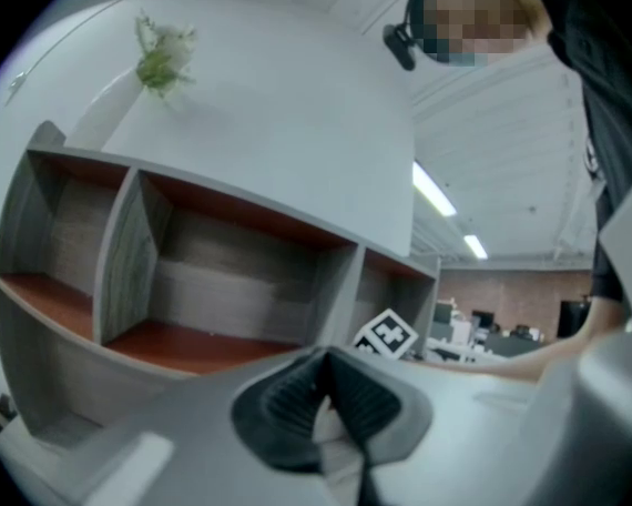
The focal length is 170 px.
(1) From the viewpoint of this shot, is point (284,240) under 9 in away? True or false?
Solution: False.
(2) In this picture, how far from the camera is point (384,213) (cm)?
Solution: Somewhere near 47.9 cm.
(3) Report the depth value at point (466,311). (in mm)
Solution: The depth is 3284 mm.
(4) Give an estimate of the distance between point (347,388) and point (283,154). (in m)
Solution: About 0.414 m apart.
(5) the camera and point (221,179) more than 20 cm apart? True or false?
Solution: True.
